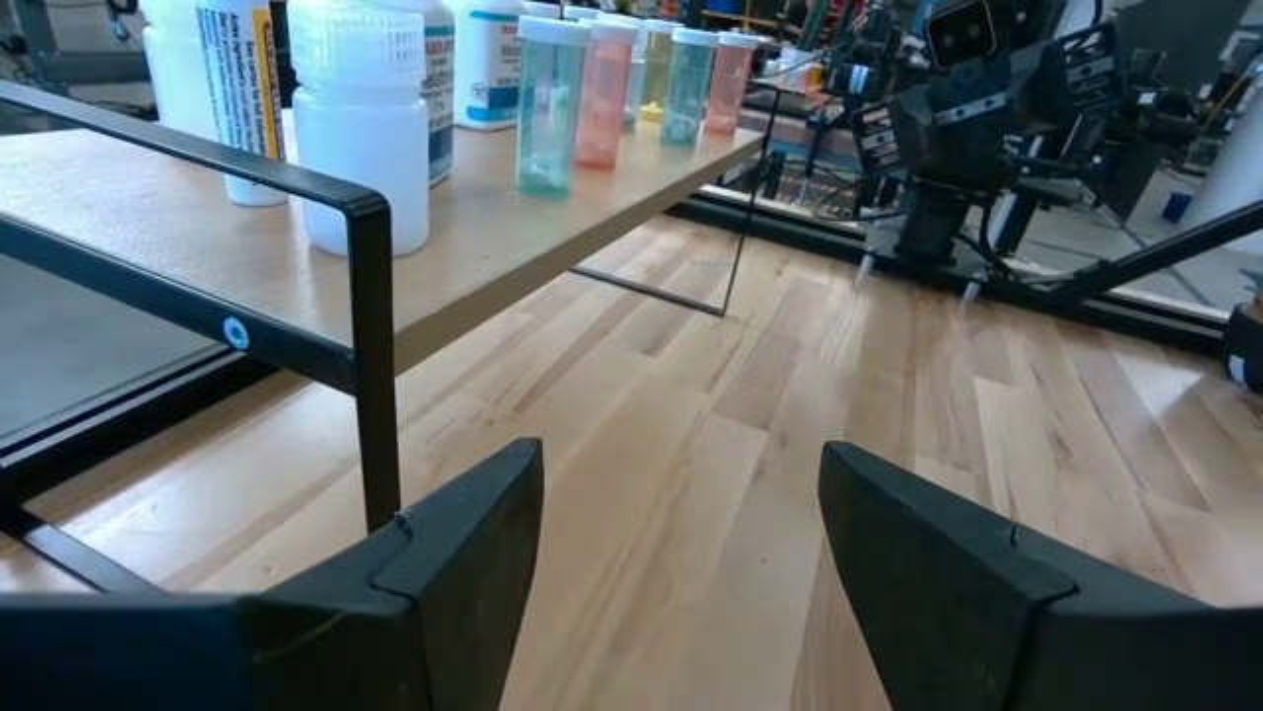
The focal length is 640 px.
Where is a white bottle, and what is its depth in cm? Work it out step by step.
Pixel: (358, 38)
Opposite edges: (297, 129), (427, 124)
Apparent span = sqrt((427 - 297)^2 + (129 - 124)^2) = 130 px
Real span: about 3.2 cm
Depth = focal length * real span / apparent span = 640 * 3.2 / 130 = 15.8 cm
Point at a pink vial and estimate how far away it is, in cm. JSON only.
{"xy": [739, 46], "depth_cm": 40.6}
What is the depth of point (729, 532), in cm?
31.4
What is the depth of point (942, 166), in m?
0.62
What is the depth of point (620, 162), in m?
0.32
